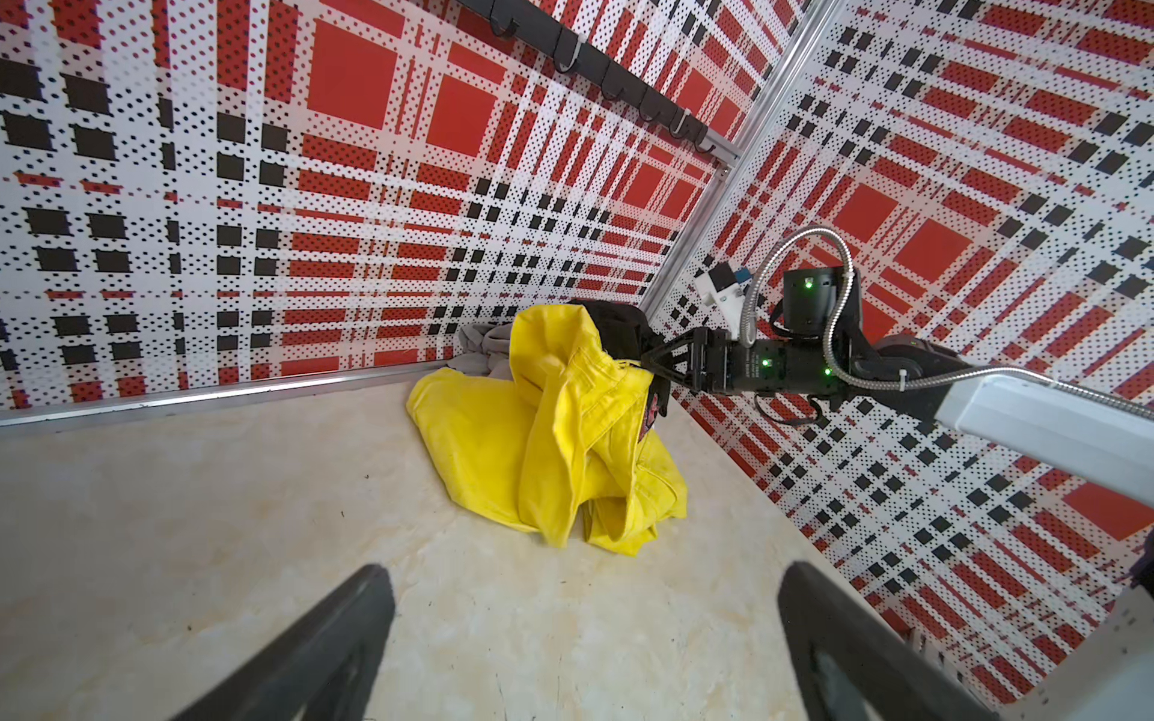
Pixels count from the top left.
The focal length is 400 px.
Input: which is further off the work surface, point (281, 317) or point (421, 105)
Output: It's point (421, 105).
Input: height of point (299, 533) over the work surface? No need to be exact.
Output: It's 0 centimetres up.
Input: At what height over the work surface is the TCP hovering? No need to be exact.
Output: I'd estimate 35 centimetres.
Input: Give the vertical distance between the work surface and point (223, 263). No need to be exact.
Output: Its height is 13 centimetres.
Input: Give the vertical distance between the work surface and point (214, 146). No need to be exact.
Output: Its height is 25 centimetres.
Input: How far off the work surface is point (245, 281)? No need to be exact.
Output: Its height is 11 centimetres.
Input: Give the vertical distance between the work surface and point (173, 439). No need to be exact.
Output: Its height is 0 centimetres.
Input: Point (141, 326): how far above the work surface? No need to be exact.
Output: Its height is 6 centimetres.
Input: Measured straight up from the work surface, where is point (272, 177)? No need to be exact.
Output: Its height is 23 centimetres.
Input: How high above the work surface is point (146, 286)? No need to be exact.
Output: Its height is 11 centimetres.
